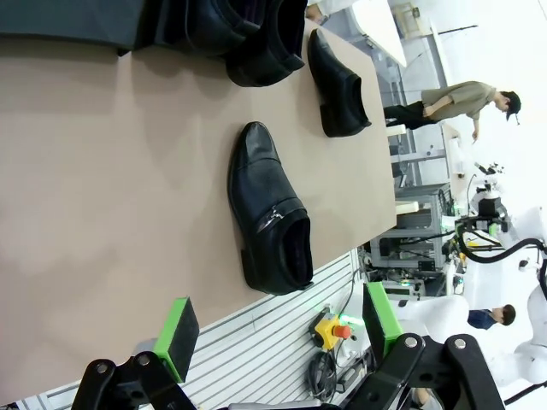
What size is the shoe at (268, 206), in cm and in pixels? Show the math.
Real size ≈ 26.8 cm
Opposite edges: (251, 122), (286, 293)
Size in pixels = √((286 - 251)² + (293 - 122)²) = 175 px
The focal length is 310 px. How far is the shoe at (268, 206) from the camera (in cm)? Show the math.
Distance from the camera = focal length × real size / size in pixels = 310 × 26.8 / 175 = 47.5 cm
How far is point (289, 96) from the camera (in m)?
0.60
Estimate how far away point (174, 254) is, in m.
0.39
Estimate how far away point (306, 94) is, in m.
0.65
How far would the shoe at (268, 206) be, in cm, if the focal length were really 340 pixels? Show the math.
Distance from the camera = focal length × real size / size in pixels = 340 × 26.8 / 175 = 52.1 cm
